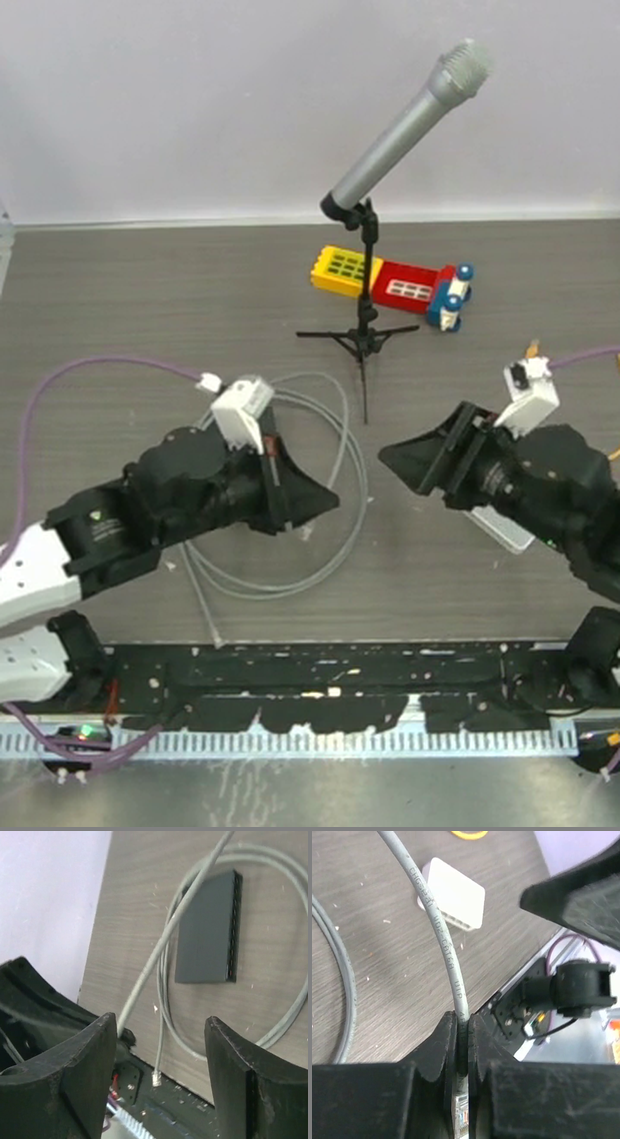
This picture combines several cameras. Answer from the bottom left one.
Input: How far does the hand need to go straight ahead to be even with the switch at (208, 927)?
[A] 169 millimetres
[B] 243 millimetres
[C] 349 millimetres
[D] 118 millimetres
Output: B
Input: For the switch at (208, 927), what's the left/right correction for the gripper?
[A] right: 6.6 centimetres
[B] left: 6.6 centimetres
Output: A
